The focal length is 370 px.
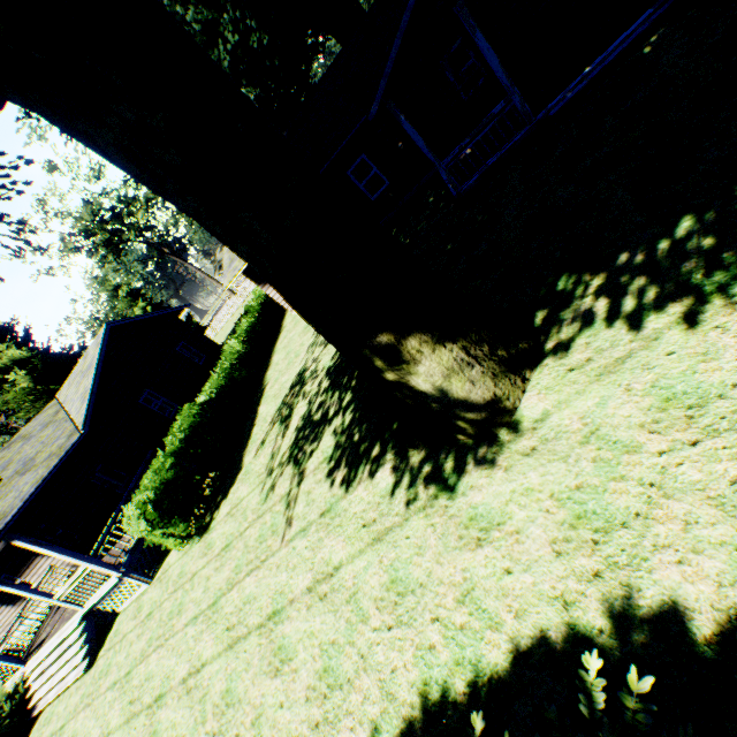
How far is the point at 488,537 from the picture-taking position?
14.5ft

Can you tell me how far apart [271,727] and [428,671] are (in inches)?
115

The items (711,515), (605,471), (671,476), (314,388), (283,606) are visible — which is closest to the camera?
(711,515)

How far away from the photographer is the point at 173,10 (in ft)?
60.5

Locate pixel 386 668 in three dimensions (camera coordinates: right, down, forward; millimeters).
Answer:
(214, 3597, 4418)

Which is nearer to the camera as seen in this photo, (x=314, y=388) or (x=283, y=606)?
(x=283, y=606)

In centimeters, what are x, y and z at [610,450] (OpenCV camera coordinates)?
(259, 88, 394)

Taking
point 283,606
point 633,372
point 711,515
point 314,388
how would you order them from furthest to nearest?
point 314,388
point 283,606
point 633,372
point 711,515

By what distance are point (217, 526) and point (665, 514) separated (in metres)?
11.0

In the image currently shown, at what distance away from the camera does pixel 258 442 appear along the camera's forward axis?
492 inches

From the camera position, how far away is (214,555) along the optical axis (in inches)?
389

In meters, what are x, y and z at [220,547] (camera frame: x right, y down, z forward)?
(-3.98, 4.82, 9.91)

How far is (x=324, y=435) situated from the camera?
916cm

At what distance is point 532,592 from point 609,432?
1883 millimetres

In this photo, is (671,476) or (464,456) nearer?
(671,476)

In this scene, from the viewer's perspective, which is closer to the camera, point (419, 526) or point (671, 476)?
point (671, 476)

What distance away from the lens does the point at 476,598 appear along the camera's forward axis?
4.11 m

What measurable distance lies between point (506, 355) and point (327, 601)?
466cm

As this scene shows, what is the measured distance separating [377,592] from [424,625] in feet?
3.17

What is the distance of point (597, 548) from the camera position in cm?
353

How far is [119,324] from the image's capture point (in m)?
18.5

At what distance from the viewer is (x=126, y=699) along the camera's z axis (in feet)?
29.3

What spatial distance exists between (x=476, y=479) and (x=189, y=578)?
9.38 metres
